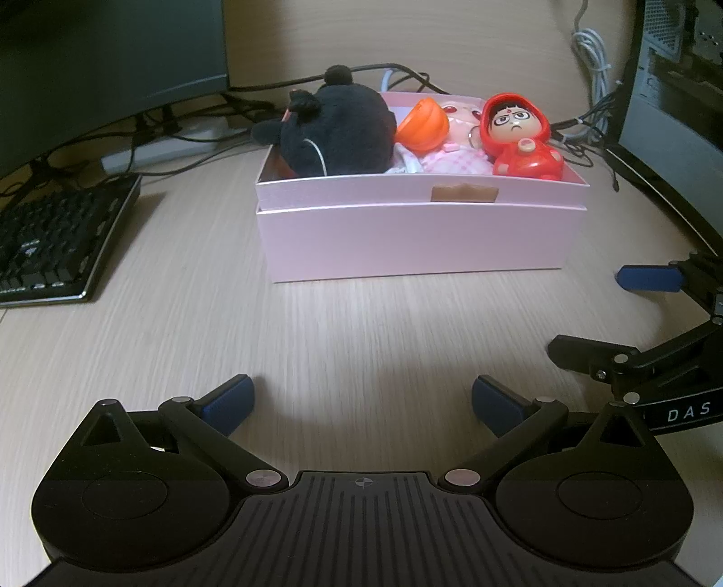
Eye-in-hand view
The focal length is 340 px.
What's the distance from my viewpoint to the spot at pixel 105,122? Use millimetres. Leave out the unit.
245
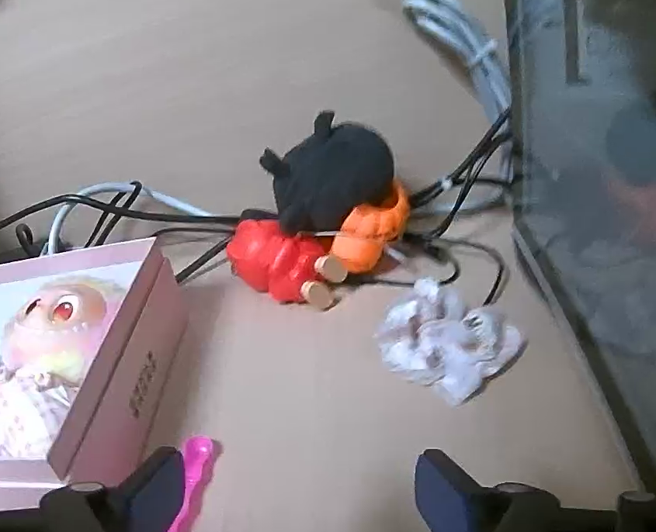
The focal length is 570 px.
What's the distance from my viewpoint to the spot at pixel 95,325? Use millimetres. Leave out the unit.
311
